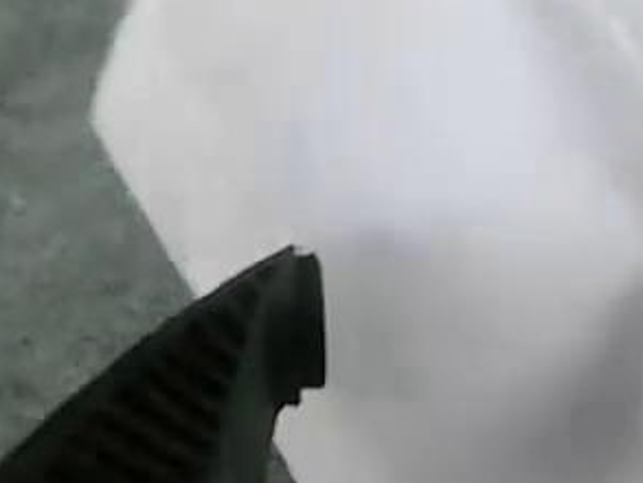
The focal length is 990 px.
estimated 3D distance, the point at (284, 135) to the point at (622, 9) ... 1.8 inches
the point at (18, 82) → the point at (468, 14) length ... 2.3 inches
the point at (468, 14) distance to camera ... 4.8 inches
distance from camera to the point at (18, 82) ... 5.1 inches
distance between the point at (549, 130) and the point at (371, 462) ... 2.4 inches
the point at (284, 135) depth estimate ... 5.2 inches
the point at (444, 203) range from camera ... 5.4 inches
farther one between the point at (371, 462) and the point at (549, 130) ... the point at (371, 462)
